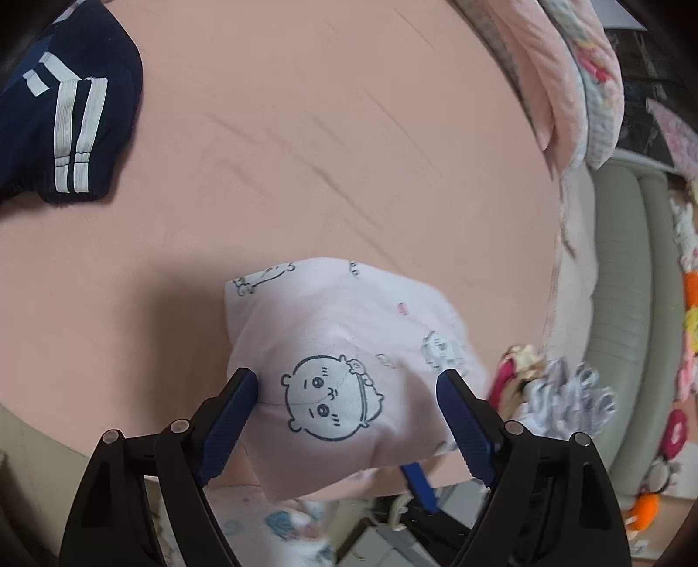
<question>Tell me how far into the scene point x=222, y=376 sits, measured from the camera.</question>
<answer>About 163 millimeters.</answer>
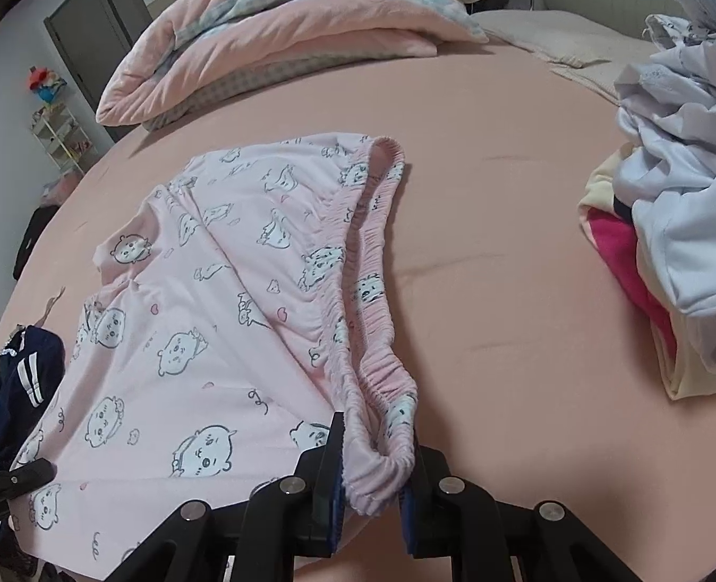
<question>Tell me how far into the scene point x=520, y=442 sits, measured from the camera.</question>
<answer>About 122 millimeters.</answer>
